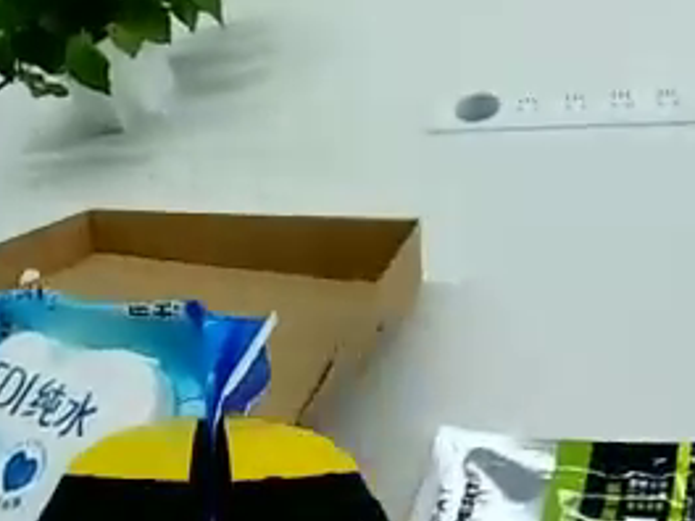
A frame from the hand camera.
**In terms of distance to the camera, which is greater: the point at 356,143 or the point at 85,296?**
The point at 356,143 is farther.

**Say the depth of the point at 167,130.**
Approximately 62.9 cm.

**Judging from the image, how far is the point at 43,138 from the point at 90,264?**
About 48.3 cm apart.

